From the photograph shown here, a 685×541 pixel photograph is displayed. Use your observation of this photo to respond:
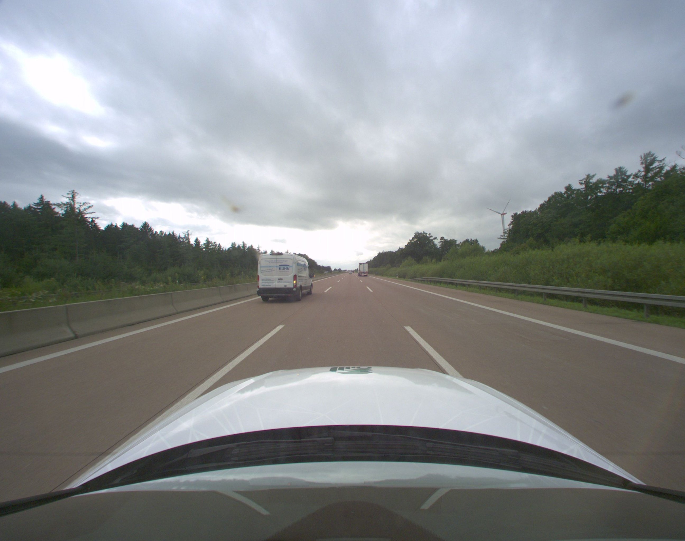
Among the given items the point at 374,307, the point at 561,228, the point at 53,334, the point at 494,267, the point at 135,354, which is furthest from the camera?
the point at 561,228

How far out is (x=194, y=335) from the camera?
6.36m

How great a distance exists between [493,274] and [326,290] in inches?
562

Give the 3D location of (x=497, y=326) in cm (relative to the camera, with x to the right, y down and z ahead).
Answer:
(402, 152, 684)

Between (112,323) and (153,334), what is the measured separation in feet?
5.59

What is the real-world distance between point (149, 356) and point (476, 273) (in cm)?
2539

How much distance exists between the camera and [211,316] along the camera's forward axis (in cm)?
911

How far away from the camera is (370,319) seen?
26.6 ft

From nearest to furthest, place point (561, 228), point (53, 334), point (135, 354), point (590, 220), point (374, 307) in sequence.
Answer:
1. point (135, 354)
2. point (53, 334)
3. point (374, 307)
4. point (590, 220)
5. point (561, 228)

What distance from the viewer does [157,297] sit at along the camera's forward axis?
899 centimetres

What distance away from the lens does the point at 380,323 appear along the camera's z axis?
752cm

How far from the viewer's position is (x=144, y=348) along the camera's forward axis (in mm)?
5367

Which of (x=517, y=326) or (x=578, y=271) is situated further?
(x=578, y=271)

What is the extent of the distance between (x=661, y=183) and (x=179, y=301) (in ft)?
257

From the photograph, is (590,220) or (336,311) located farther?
(590,220)

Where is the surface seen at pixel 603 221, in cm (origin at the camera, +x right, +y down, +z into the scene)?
(6481, -1187, 6494)

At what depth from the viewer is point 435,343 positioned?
17.7ft

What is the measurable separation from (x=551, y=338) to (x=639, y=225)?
53908mm

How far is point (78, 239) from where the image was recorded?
228ft

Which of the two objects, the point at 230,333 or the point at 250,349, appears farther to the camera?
the point at 230,333

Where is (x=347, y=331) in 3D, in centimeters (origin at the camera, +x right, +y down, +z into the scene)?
(0, 158, 659)

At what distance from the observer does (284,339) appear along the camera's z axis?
584 cm

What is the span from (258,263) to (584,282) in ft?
52.8
